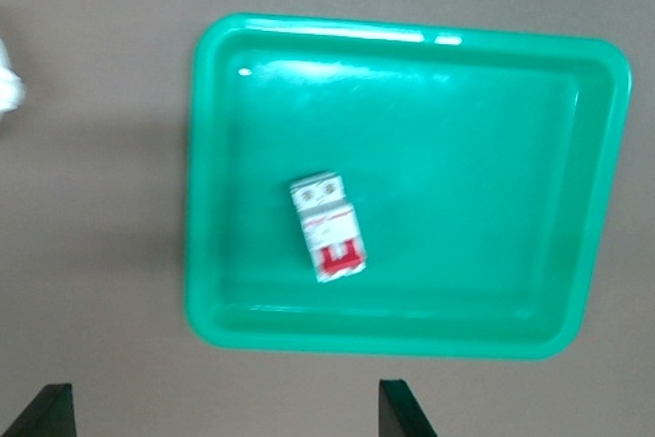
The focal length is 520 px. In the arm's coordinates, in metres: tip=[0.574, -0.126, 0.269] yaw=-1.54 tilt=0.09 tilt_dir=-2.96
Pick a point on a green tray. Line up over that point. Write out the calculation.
Green tray: pixel (592, 213)
Spot straight below the gripper: (239, 206)
Offset right in the picture ≈ 0.281 m
Offset up in the picture ≈ -0.004 m
Picture right, in the arm's axes = (cos(yaw), sin(yaw)) = (cos(-1.54), sin(-1.54)) = (0.031, -1.000)
Picture up, in the arm's axes = (-sin(yaw), cos(yaw)) = (1.000, 0.031)
Move = offset right * picture right + offset up * picture up = 0.281 * (0.031, -1.000) + (-0.004) * (1.000, 0.031) = (0.005, -0.281) m
Target = tip + move = (0.574, -0.126) + (0.005, -0.281) = (0.579, -0.407) m
Distance to move = sqrt(0.005^2 + (-0.281)^2) = 0.281 m
Already lined up (within 0.02 m)? 0.281 >= 0.02, so no
